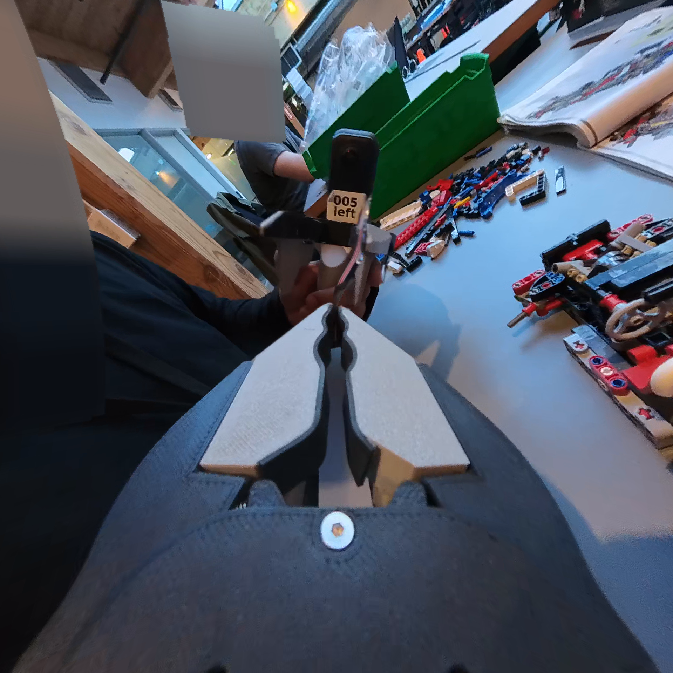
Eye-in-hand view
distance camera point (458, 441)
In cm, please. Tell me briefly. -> Maybe 7.0 centimeters.
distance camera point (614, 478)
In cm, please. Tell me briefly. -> Maybe 14.1 centimeters.
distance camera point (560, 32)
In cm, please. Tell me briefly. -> Maybe 57.6 centimeters.
